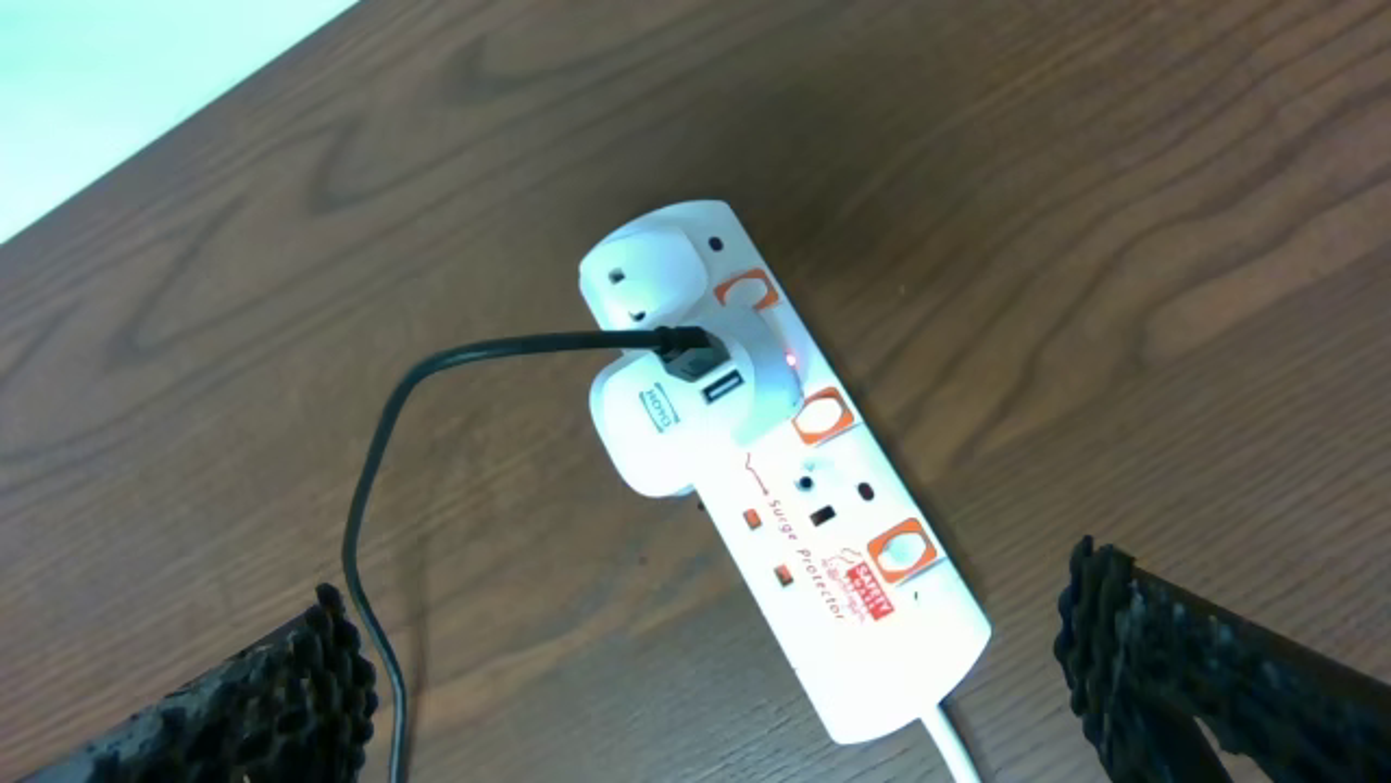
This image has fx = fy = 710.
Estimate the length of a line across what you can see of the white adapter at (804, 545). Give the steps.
Actual size: about 20.6 cm
Opposite edges: (609, 235), (914, 719)
Size in the image = sqrt((914 - 609)^2 + (719 - 235)^2) = 572 px
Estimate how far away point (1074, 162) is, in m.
0.27
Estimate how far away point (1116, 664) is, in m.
0.08
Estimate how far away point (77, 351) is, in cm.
37.1
